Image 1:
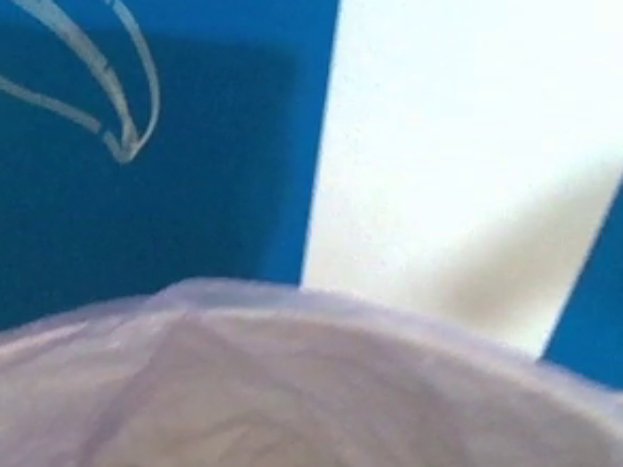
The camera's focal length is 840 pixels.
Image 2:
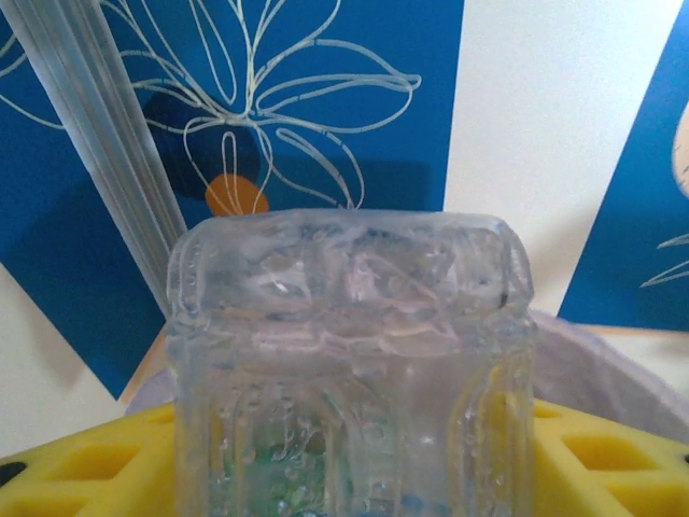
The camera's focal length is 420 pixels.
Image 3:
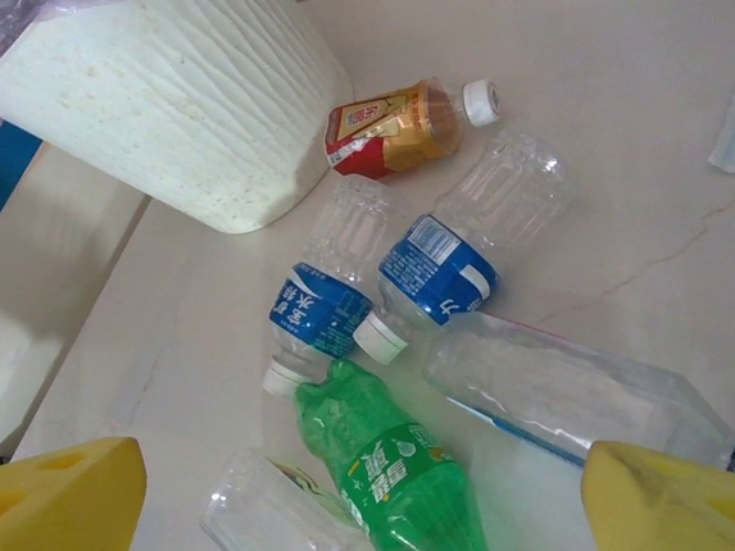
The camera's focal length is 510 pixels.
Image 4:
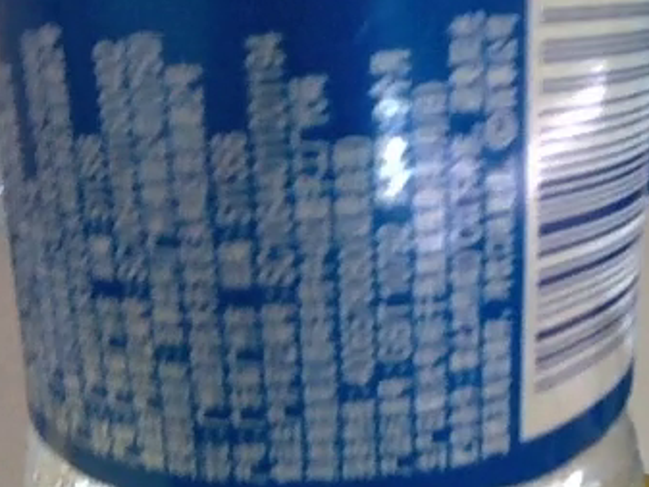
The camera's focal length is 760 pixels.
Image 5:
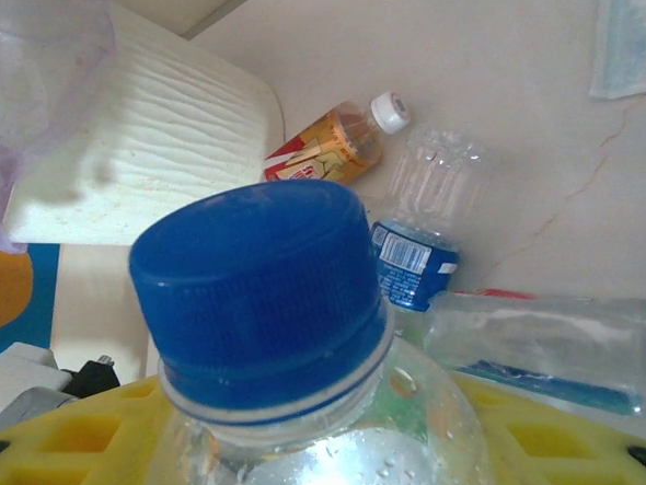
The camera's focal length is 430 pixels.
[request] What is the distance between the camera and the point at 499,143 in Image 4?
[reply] From the lens, the point at 499,143 in Image 4 is about 5.1 cm away.
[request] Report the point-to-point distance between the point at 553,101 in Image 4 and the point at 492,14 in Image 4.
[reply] The straight-line distance between the point at 553,101 in Image 4 and the point at 492,14 in Image 4 is 0.8 cm.
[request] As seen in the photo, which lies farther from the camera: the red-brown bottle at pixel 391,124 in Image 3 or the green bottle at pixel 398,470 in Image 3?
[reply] Depth comparison of the red-brown bottle at pixel 391,124 in Image 3 and the green bottle at pixel 398,470 in Image 3: the farther is the red-brown bottle.
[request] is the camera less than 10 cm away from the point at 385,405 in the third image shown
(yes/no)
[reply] no
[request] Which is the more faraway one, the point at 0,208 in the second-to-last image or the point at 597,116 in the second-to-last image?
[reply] Of the two, the point at 0,208 in the second-to-last image and the point at 597,116 in the second-to-last image, the farther is the point at 0,208 in the second-to-last image.
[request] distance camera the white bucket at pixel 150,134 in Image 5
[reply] The distance from the camera to the white bucket at pixel 150,134 in Image 5 comes out to 35.9 cm.
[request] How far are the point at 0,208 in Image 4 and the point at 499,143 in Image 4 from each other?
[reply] The distance separating the point at 0,208 in Image 4 and the point at 499,143 in Image 4 is roughly 25.2 cm.
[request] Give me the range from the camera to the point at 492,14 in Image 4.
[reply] The distance between the lens and the point at 492,14 in Image 4 is 4.7 cm.
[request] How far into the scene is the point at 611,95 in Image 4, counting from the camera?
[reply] The depth of the point at 611,95 in Image 4 is 5.5 cm.
